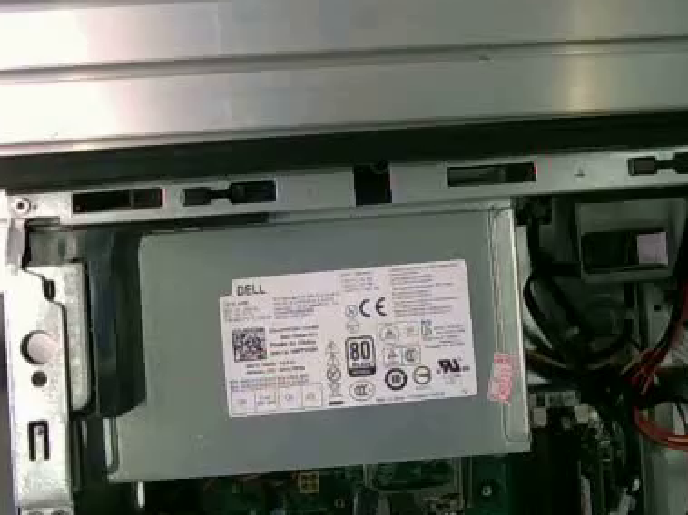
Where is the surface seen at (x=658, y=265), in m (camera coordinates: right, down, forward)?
(0.153, 0.004, 0.348)

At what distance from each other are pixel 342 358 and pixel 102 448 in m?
0.078

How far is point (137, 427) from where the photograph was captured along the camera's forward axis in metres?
0.222

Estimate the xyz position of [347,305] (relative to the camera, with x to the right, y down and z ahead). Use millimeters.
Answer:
(1, 15, 224)

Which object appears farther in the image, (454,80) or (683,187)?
(454,80)

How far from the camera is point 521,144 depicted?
21.3 centimetres

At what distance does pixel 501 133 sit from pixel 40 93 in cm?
27.2

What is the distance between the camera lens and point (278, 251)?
0.223 m

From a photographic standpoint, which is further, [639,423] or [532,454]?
[532,454]

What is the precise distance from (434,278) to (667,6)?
263 mm

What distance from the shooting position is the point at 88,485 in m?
0.216

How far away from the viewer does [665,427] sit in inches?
13.96

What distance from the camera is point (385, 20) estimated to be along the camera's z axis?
384 millimetres

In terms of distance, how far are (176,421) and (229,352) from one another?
2.7cm

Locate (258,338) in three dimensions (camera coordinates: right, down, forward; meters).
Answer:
(-0.026, 0.025, 0.223)

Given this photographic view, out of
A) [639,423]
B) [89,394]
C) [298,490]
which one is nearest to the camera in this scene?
[89,394]

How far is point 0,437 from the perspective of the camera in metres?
0.372

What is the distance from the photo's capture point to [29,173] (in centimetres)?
20.8

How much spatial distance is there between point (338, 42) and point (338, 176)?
192mm

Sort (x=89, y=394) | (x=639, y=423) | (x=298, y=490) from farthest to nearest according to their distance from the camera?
1. (x=298, y=490)
2. (x=639, y=423)
3. (x=89, y=394)

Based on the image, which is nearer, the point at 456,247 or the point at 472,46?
the point at 456,247

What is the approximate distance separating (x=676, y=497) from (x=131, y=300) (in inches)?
12.10

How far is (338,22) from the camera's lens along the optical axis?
38.4 centimetres
